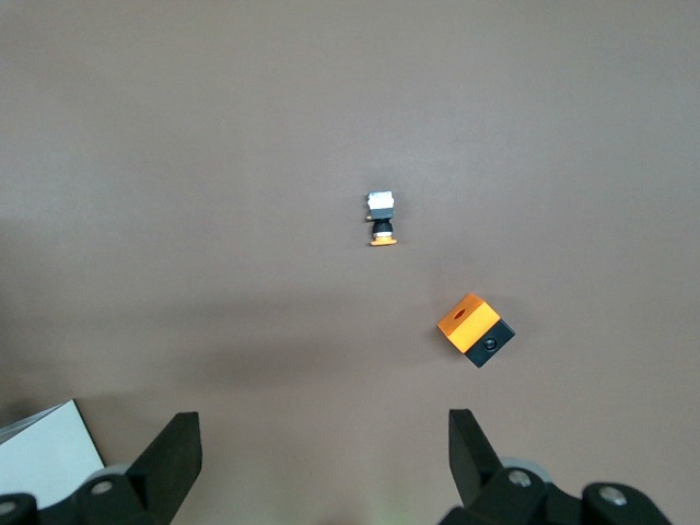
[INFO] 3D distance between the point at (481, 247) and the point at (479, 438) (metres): 0.543
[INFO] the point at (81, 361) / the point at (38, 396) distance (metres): 0.092
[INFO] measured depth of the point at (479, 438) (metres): 0.126
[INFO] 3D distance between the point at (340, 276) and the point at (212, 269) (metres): 0.196
